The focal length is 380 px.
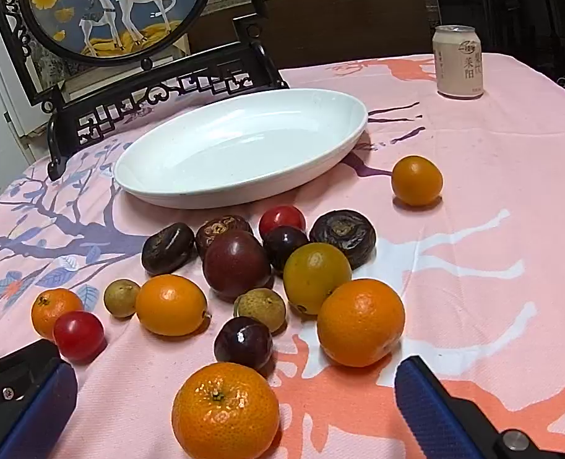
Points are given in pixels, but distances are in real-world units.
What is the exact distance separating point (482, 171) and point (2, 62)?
1626 mm

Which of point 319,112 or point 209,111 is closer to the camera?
point 319,112

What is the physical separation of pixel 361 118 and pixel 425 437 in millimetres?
296

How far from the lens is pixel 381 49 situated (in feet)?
3.688

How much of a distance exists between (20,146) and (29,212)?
1.146 metres

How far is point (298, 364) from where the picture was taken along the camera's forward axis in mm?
179

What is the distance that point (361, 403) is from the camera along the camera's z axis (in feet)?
0.509

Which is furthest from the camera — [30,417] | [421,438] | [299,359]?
[299,359]

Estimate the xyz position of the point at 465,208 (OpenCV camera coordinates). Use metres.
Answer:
(0.132, -0.016, 0.253)

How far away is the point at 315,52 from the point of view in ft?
3.875

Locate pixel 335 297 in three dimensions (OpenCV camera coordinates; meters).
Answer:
(0.024, 0.030, 0.166)

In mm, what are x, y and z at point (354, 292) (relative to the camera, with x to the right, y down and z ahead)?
(32, 27, 163)

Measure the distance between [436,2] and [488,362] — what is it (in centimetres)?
122.1

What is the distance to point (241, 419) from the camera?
5.10 inches

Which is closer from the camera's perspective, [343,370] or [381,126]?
[343,370]

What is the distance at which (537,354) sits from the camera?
0.489ft

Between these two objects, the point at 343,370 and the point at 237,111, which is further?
the point at 237,111

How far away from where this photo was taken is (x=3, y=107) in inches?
45.72

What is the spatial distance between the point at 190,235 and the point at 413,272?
0.486ft

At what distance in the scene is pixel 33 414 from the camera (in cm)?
7.1

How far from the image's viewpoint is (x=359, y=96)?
0.489m

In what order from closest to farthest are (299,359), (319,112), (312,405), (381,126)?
(312,405)
(299,359)
(381,126)
(319,112)

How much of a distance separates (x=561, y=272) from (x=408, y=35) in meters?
1.130
